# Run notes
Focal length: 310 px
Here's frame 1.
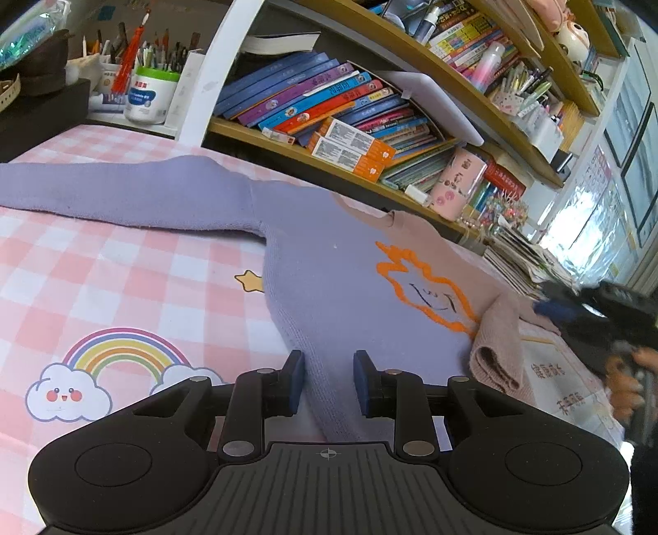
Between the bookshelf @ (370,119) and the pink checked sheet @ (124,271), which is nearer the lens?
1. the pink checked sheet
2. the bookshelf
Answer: 1. the pink checked sheet
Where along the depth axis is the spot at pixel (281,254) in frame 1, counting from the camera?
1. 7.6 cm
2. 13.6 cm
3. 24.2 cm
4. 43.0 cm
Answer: 3. 24.2 cm
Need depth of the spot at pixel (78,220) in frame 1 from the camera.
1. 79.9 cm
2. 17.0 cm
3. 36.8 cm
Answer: 2. 17.0 cm
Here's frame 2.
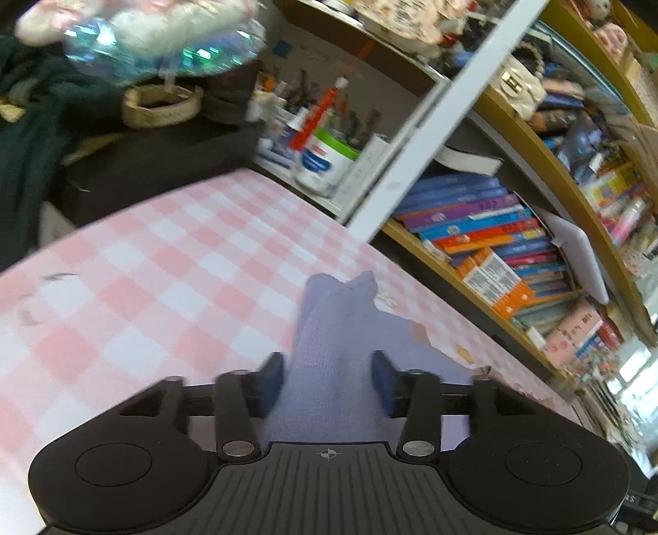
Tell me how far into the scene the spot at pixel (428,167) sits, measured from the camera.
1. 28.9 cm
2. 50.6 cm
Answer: 2. 50.6 cm
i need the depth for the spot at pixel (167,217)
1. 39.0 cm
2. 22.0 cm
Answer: 2. 22.0 cm
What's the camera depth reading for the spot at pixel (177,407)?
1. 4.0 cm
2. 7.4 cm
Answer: 2. 7.4 cm
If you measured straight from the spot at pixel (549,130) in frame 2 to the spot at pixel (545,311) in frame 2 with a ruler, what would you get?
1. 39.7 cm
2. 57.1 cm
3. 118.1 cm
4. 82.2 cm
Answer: 1. 39.7 cm
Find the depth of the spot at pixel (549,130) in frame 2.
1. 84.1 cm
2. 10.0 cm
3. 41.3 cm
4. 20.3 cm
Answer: 3. 41.3 cm
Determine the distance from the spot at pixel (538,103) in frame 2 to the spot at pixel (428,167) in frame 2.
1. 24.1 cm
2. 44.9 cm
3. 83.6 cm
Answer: 1. 24.1 cm
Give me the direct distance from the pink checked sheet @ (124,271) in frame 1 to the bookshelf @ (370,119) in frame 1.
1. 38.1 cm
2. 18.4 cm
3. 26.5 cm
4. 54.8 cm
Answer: 4. 54.8 cm
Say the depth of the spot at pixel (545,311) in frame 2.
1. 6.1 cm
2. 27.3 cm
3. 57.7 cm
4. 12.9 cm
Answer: 3. 57.7 cm
